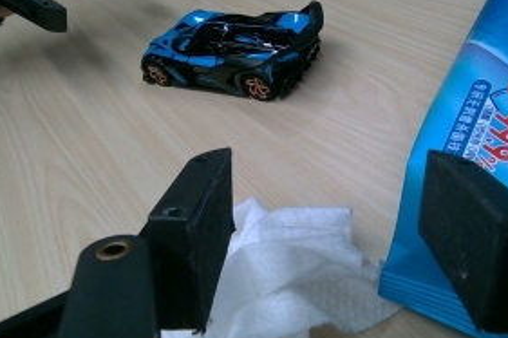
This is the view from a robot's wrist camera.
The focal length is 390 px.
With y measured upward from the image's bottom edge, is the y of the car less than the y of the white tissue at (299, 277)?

no

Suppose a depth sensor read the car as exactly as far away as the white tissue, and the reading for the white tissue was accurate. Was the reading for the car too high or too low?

too low

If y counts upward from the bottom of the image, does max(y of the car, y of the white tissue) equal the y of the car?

yes

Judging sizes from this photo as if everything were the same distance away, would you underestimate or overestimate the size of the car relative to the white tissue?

underestimate

